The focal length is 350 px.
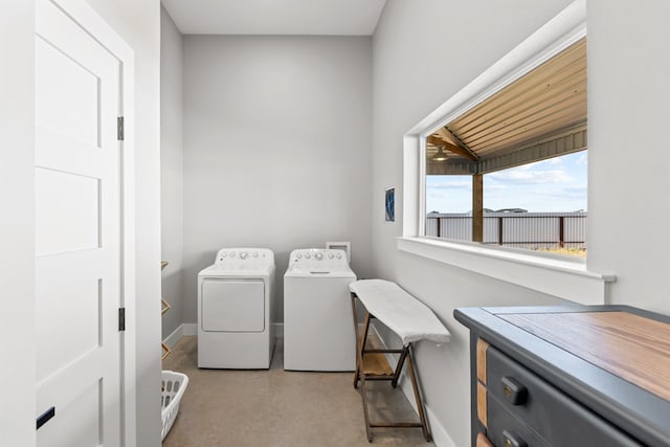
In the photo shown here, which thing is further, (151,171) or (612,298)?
(151,171)

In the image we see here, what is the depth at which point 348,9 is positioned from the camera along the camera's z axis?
126 inches

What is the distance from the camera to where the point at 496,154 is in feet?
5.22

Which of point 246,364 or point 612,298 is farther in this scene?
point 246,364

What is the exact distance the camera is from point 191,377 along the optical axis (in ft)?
9.07

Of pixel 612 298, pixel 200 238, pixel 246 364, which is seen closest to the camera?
pixel 612 298

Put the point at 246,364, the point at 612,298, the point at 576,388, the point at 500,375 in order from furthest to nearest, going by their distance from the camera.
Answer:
the point at 246,364
the point at 612,298
the point at 500,375
the point at 576,388

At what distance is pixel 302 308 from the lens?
2863mm

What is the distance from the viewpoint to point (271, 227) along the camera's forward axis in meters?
3.67

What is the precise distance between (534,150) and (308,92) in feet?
9.19

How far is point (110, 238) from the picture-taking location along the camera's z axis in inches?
53.1

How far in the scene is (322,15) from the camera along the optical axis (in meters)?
3.27

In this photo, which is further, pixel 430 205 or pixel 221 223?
pixel 221 223

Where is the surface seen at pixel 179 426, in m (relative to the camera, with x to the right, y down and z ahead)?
(-0.94, 1.23, 2.11)

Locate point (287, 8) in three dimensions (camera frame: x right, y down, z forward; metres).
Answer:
(-0.43, -1.95, 3.17)

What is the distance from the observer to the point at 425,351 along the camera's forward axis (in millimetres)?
2129

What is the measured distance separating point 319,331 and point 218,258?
1278mm

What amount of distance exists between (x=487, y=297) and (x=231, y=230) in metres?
2.80

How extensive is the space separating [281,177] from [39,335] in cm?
279

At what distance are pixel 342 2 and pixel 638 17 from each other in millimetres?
2823

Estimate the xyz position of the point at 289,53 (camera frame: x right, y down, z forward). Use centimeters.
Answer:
(-48, -177, 365)

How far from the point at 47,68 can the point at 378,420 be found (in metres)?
2.33

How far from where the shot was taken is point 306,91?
3.67 m
